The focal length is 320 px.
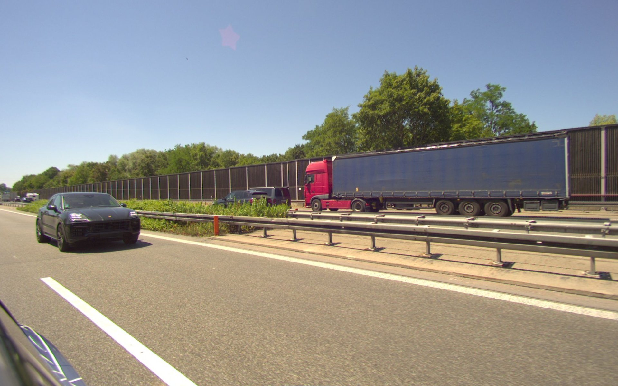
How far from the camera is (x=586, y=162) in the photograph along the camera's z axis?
47.3ft

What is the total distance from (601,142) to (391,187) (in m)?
10.0

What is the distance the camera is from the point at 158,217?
1507 centimetres

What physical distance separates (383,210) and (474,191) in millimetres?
5705

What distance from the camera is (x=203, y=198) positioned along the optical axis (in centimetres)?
5210

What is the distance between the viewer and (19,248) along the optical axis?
10389mm

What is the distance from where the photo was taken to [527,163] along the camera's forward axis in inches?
626

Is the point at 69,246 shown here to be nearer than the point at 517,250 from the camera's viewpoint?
No

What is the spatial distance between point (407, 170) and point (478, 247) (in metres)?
14.7

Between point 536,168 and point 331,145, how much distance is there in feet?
74.9

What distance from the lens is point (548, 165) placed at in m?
15.3

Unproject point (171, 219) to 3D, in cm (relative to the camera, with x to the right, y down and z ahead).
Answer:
(-582, 118, 1409)

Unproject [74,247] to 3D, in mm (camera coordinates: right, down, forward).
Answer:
(-7433, 1745, 10385)

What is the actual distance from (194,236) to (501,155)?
15440 mm

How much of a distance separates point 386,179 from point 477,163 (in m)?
5.39

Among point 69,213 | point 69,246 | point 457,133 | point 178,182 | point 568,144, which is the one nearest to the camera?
point 69,246

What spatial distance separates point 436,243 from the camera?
6.39 metres

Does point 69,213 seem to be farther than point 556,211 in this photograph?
No

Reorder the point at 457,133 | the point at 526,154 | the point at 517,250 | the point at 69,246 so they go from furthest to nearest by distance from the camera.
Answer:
the point at 457,133, the point at 526,154, the point at 69,246, the point at 517,250

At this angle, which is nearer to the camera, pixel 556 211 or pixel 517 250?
pixel 517 250

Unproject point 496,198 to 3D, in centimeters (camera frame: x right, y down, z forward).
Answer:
(1002, 32, 1676)

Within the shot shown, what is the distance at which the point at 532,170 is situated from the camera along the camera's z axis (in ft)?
51.6

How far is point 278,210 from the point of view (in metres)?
12.6
